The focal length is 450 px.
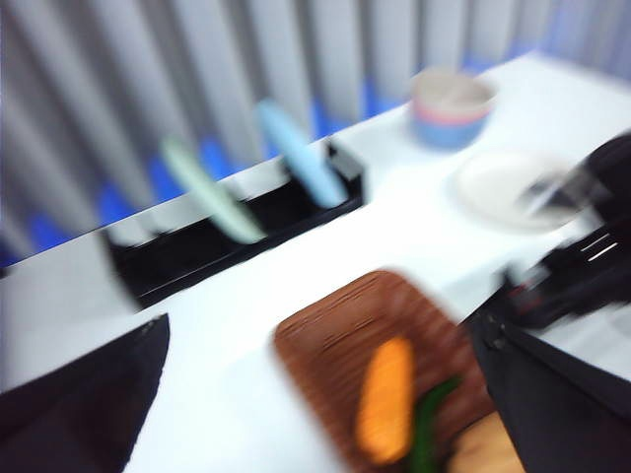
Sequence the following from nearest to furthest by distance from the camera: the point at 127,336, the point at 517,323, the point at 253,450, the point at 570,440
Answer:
the point at 570,440
the point at 127,336
the point at 517,323
the point at 253,450

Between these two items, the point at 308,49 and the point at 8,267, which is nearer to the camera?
the point at 8,267

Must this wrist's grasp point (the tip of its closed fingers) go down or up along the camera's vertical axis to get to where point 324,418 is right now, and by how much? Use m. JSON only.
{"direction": "down", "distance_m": 0.152}

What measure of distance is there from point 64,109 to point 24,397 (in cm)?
72.4

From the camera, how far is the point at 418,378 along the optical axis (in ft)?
1.709

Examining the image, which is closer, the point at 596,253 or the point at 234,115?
the point at 596,253

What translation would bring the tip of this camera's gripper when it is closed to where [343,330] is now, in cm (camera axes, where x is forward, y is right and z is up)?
(44.4, 2.7, -9.4)

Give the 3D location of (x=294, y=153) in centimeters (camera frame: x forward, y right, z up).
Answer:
(62.3, -4.0, 11.7)

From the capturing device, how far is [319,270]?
2.212 feet

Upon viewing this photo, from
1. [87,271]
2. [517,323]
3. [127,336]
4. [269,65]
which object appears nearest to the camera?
[127,336]

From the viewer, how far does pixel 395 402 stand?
1.474 feet

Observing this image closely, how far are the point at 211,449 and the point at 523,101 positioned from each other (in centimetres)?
90.8

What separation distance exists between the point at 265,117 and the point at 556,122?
617 millimetres

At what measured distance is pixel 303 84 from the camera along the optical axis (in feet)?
2.795

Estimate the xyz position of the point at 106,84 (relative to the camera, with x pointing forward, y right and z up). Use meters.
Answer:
(0.689, -0.330, 0.234)

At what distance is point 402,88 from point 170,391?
2.609ft

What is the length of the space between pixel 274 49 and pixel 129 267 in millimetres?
448

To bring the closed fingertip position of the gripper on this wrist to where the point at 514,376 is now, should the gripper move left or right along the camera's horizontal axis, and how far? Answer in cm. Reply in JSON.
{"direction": "right", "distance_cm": 4.6}

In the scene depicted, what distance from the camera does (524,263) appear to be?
0.646m

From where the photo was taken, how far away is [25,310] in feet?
2.208

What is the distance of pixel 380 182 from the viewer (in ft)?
2.676

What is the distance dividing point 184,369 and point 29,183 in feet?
1.326

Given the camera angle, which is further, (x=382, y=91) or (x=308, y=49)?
(x=382, y=91)

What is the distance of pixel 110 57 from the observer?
67.6cm

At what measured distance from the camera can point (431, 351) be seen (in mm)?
538

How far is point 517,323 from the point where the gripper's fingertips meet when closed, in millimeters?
349

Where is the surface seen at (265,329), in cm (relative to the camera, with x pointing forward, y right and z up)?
(60.9, -7.8, -12.6)
